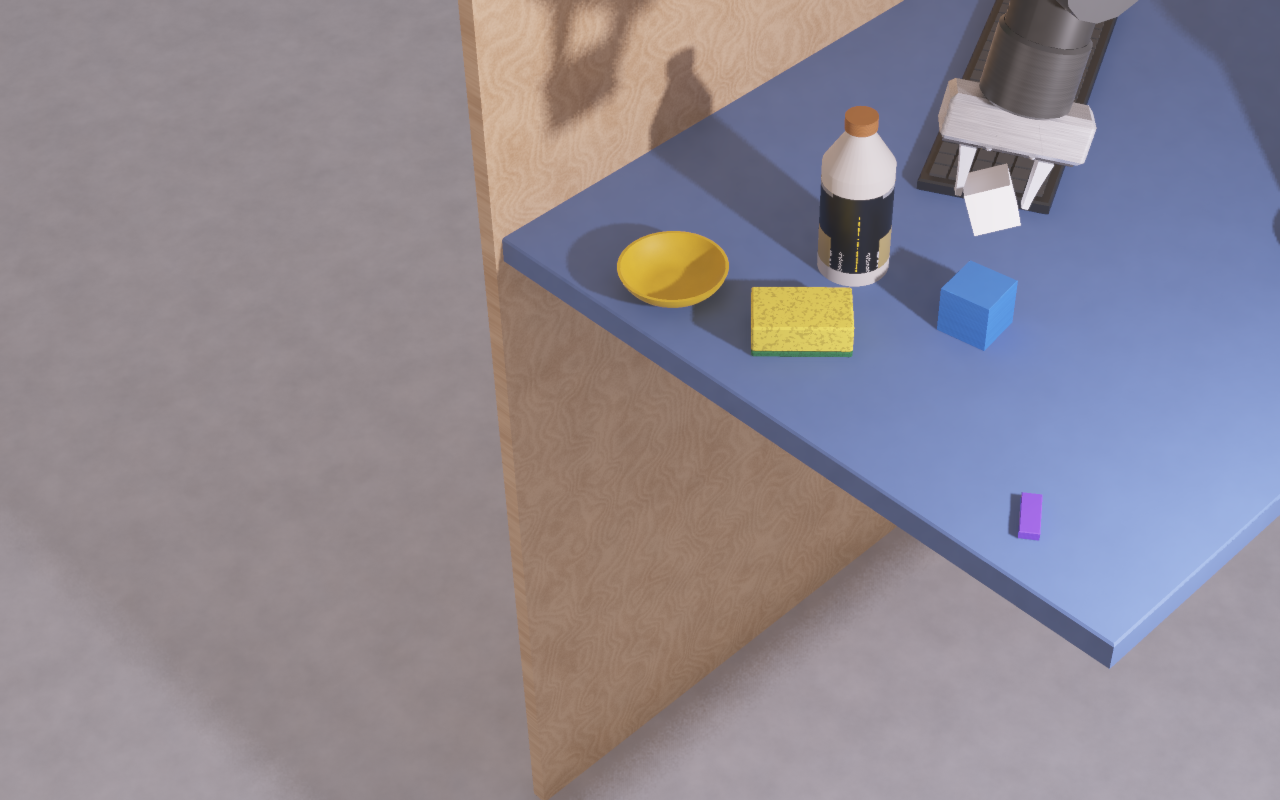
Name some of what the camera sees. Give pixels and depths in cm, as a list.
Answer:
- sponge (802, 322): 182.4 cm
- block (1030, 516): 168.1 cm

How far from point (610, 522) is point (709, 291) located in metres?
0.560

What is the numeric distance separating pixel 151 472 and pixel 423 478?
40.3 cm

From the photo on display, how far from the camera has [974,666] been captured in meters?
2.726

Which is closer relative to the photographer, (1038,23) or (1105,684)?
(1038,23)

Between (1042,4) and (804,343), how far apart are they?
1.459 feet

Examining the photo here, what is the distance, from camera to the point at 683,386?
2336mm

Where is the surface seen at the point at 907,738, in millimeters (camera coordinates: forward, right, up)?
(2642, 343, -434)

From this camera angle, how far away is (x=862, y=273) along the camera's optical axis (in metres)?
1.902

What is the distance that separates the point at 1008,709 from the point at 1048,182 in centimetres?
91.4

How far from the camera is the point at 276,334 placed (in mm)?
3249

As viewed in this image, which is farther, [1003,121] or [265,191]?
[265,191]

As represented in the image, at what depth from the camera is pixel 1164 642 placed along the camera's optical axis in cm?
274.9

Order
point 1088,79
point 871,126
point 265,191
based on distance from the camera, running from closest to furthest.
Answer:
point 871,126 → point 1088,79 → point 265,191

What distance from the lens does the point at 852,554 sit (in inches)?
112.50

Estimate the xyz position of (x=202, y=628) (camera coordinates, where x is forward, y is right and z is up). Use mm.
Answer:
(2805, -595, -311)

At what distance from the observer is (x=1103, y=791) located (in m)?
2.575

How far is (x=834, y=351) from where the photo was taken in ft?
6.030
